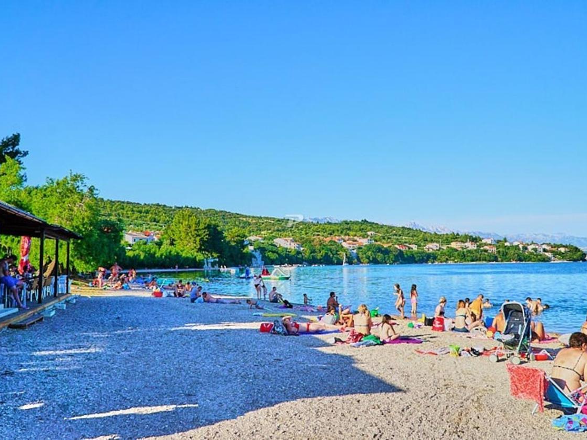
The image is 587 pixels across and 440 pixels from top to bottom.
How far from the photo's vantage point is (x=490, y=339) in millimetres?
14005

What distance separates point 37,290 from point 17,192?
1633 cm

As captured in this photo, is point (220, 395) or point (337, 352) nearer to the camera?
point (220, 395)

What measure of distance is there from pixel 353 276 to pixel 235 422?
6833cm

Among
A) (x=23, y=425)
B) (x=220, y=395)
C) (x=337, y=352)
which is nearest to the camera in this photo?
(x=23, y=425)

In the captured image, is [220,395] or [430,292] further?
[430,292]

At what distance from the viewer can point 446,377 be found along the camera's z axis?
8.89 m

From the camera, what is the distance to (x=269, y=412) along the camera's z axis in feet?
20.9

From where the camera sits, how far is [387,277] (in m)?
71.7

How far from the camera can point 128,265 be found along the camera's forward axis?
72.8 metres

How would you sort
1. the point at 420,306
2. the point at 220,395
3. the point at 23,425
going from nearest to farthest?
the point at 23,425 → the point at 220,395 → the point at 420,306

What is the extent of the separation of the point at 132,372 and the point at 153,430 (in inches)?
107

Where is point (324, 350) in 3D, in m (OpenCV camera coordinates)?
(0.62, 2.64, 11.30)

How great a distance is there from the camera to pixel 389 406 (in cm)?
689

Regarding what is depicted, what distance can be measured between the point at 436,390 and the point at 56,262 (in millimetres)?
15645

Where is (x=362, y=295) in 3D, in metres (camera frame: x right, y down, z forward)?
(4.93, 5.33, 39.68)

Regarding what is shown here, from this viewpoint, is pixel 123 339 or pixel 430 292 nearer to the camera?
pixel 123 339

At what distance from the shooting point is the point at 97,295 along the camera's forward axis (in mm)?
25114

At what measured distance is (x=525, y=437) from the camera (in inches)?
232

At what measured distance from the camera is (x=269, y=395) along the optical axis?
23.5 feet

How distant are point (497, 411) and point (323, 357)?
4058 millimetres

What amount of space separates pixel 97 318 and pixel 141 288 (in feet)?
67.8

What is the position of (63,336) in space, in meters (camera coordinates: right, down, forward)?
(-4.62, 2.34, 11.24)
